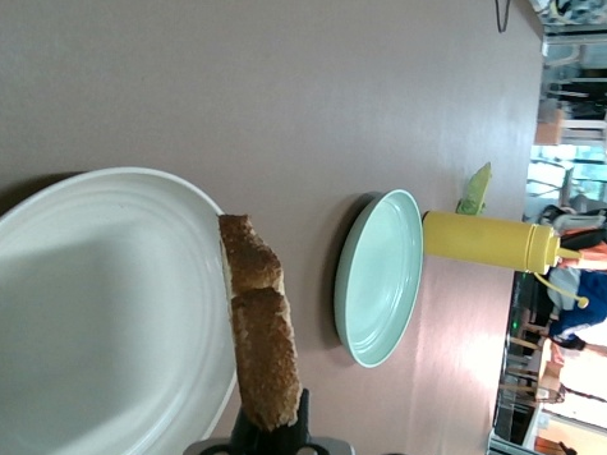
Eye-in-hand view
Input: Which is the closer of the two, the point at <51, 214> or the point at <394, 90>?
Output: the point at <51, 214>
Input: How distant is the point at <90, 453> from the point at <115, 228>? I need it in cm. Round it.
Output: roughly 12cm
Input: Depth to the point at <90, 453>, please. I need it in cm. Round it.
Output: roughly 27cm
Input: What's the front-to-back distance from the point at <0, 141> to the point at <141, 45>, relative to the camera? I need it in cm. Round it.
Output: roughly 5cm
